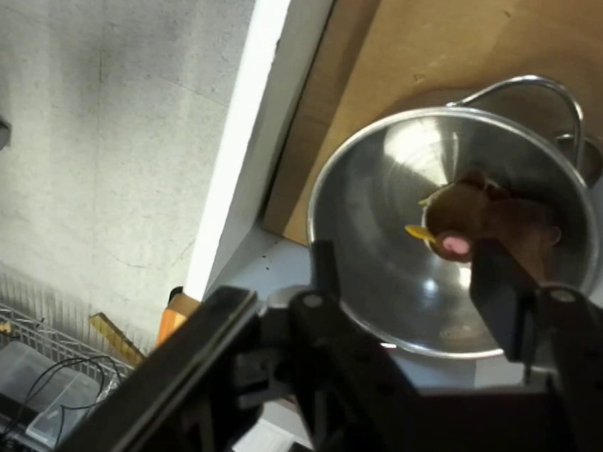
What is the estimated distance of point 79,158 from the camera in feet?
3.510

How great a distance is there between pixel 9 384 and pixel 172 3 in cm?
95.1

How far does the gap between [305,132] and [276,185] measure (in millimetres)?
40

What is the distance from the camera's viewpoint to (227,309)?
0.118m

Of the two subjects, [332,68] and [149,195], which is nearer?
[332,68]

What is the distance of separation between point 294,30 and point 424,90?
0.268 ft

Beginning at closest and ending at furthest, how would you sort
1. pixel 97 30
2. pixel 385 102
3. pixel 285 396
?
pixel 285 396 → pixel 385 102 → pixel 97 30

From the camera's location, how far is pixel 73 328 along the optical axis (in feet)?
4.753

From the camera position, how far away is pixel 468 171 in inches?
9.29

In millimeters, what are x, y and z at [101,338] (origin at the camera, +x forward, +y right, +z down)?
(1395, -519, 293)

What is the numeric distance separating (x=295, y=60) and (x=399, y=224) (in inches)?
3.98

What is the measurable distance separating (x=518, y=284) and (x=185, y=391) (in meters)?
0.089

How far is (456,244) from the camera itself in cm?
23.0

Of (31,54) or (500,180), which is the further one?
(31,54)

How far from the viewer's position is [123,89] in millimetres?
935

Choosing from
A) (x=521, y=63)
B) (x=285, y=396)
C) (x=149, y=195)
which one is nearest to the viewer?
(x=285, y=396)

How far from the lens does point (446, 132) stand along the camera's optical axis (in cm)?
22.7

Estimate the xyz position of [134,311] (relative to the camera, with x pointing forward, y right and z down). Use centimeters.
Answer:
(131.2, -40.9, 21.1)

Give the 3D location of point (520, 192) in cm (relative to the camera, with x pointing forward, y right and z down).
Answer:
(22.8, 9.7, -1.5)

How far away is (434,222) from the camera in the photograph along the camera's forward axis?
240mm

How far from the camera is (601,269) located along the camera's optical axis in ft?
0.664

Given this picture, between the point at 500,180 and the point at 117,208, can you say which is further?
the point at 117,208

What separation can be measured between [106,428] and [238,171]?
0.134 meters
